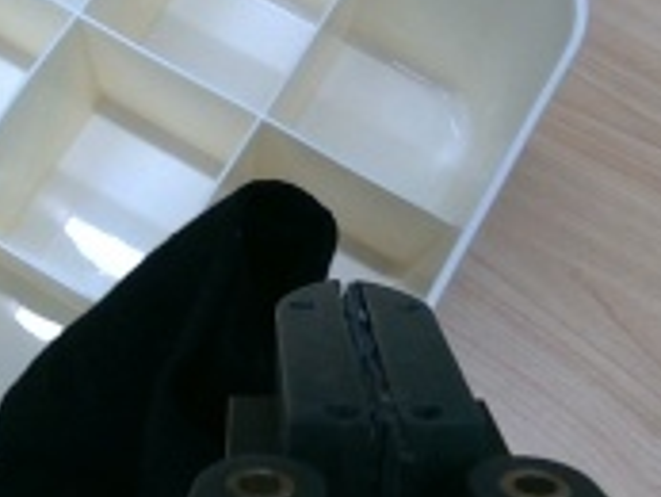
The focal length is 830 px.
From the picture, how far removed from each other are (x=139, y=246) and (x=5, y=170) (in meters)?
0.05

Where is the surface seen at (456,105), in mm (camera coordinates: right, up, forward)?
(40, 46, 277)

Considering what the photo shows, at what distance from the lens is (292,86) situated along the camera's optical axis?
0.768ft

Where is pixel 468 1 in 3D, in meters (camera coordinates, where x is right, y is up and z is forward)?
(0.038, 0.069, 0.243)

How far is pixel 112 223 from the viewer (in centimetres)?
25.5

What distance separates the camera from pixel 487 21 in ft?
0.80

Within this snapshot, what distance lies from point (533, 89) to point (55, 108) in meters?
0.13

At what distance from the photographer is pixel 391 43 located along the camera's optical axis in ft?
0.91

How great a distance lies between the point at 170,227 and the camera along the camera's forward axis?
0.841 ft

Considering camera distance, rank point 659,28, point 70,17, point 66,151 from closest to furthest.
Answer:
1. point 70,17
2. point 66,151
3. point 659,28

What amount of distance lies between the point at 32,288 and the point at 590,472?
178 mm

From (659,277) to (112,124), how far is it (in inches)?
7.13

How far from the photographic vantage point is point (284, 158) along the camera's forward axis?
23.1 cm

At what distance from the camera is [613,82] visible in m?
0.29

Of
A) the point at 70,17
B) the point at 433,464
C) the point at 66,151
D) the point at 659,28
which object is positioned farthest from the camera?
the point at 659,28

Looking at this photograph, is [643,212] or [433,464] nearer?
[433,464]

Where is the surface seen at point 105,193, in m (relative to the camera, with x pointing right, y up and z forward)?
(-0.071, 0.017, 0.257)

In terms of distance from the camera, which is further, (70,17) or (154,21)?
(154,21)

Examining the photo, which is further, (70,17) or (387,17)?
(387,17)

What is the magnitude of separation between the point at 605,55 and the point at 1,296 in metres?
0.21

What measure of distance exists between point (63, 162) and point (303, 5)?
0.10 metres

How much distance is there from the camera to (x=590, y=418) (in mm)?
258

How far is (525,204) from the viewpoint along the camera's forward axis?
275mm
